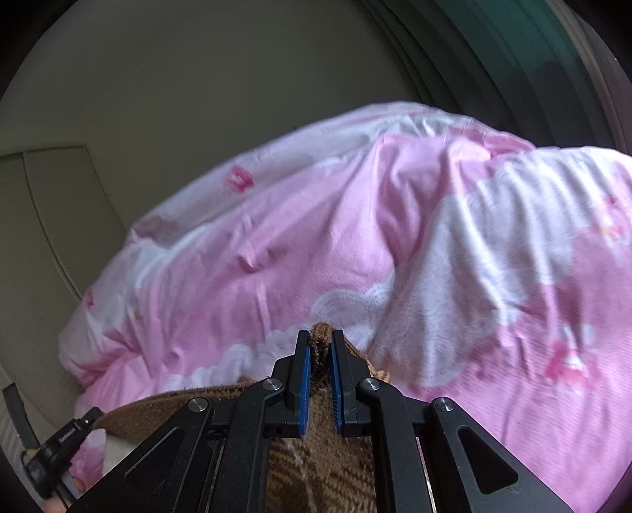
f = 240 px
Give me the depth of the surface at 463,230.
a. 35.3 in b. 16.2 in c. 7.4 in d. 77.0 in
c
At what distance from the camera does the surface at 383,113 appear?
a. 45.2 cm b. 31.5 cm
a
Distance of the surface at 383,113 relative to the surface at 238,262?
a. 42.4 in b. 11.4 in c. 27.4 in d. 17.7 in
d
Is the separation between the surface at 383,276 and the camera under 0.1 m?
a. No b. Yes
a
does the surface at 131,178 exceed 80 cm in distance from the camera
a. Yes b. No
a
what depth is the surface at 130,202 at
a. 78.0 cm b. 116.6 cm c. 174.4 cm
c
